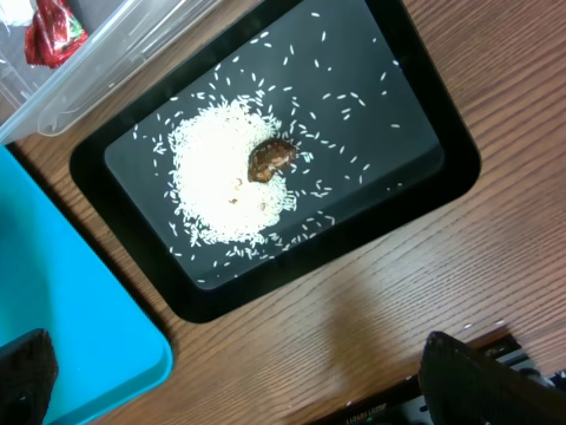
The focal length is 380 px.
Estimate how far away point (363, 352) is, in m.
0.373
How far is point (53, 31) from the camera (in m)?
0.292
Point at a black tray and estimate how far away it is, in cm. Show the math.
Position in the image: (421, 154)
Edges: (112, 227), (430, 63)
Apparent size = √((430 − 112)² + (227 − 63)²) = 358 px
Physical size ≈ 28.1 cm
Depth = focal length × physical size / apparent size = 380 × 28.1 / 358 = 29.8 cm
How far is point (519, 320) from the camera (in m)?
0.337
